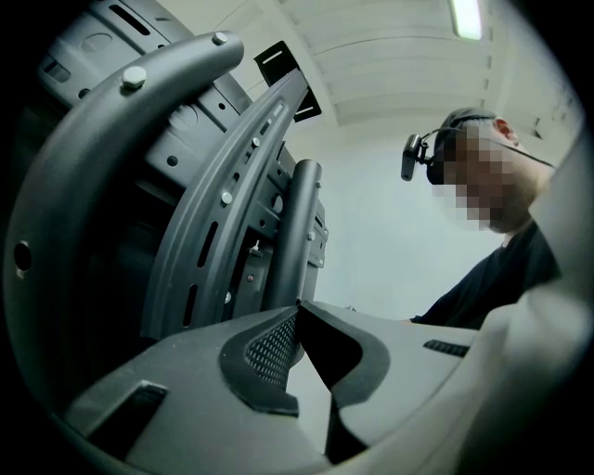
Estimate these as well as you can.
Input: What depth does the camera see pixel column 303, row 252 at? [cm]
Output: 17.6
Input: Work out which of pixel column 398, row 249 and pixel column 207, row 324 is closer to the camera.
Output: pixel column 207, row 324
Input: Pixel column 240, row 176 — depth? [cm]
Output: 15.0
